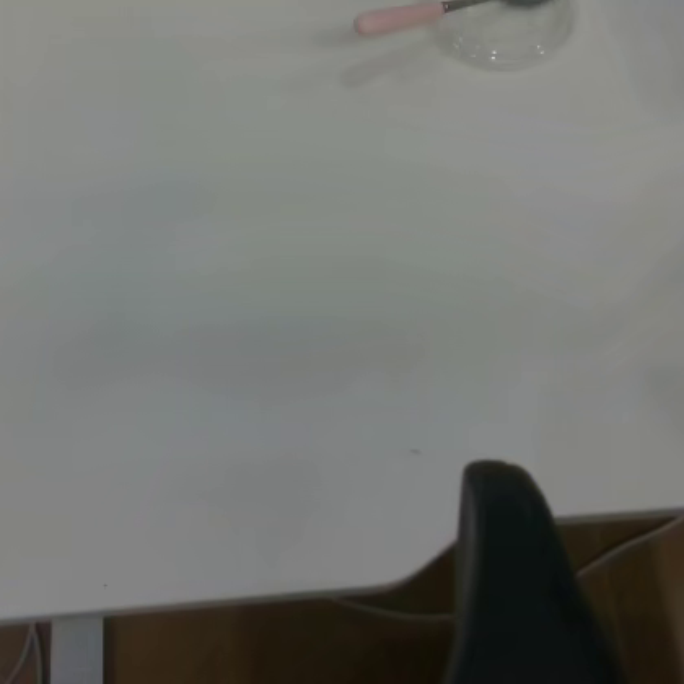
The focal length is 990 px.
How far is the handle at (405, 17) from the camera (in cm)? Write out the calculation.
True size ~ 5.1 cm
Edges: (354, 25), (442, 13)
Size in pixels = sqrt((442 - 354)**2 + (25 - 13)**2) = 89 px
Depth = focal length * true size / size in pixels = 990 * 5.1 / 89 = 56.7 cm
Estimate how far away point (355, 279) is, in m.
0.51
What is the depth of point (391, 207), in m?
0.53
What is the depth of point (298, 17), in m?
0.58
